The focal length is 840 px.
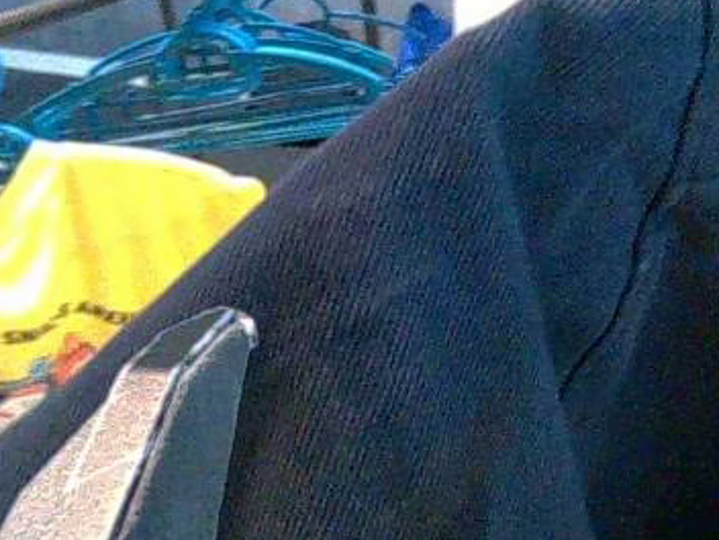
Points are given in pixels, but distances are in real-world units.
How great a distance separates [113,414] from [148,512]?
1.1 cm

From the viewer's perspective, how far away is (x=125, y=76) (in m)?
0.666

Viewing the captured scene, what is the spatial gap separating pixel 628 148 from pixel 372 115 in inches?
1.66

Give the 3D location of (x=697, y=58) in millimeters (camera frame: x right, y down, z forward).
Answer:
(53, -33, 125)

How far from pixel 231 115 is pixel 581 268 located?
0.602m

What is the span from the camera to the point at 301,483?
11.4 cm

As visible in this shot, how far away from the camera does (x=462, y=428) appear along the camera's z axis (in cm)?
11.6

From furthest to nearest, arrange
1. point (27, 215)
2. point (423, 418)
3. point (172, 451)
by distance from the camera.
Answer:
point (27, 215)
point (423, 418)
point (172, 451)

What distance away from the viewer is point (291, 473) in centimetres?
11.4

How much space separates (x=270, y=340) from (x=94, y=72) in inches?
24.47

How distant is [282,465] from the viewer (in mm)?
114

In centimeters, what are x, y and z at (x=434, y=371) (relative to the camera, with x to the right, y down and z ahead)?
(1.0, 1.4, 11.5)

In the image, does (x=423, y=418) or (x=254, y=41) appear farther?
(x=254, y=41)

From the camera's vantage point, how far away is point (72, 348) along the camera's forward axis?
0.585 meters

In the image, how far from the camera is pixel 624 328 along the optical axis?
138mm

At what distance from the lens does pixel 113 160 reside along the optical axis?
0.548 m

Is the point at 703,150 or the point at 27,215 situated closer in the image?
the point at 703,150

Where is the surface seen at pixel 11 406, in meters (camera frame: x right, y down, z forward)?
(-0.233, 0.091, 0.586)

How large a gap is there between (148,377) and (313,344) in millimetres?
29

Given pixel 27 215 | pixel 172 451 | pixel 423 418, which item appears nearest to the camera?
pixel 172 451

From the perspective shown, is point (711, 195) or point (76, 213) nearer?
point (711, 195)

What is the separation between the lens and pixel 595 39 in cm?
11.6

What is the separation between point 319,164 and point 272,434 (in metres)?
0.037
